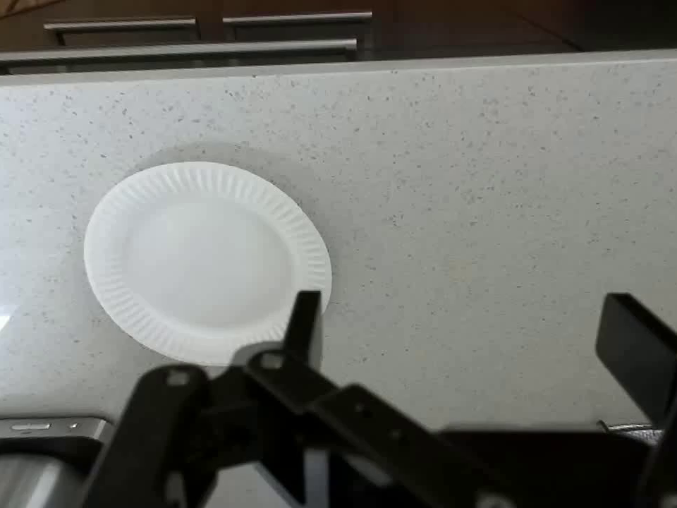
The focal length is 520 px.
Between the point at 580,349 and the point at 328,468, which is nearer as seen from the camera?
the point at 328,468

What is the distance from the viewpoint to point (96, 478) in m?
0.084

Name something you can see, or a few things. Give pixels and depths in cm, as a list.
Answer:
- white paper plate (208,254): 49.6 cm

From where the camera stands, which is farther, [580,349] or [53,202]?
[580,349]

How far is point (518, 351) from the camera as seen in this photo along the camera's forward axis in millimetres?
577

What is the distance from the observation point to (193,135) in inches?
17.36

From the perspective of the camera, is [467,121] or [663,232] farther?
[663,232]

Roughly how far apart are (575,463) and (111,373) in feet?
1.916

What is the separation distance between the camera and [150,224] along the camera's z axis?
478 millimetres

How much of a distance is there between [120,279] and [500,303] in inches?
15.04

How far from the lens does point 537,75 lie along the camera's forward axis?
0.417m

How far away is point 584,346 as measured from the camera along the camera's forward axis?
0.575m

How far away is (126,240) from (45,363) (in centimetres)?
20.0

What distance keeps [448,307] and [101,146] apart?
36.1 cm

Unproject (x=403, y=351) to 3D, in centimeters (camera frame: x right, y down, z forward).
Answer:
(7.2, 10.8, 57.4)

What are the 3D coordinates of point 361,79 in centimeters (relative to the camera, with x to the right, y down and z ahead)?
(1.9, -14.1, 41.7)

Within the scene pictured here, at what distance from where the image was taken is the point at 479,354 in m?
0.579

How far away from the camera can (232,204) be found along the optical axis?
46.6cm
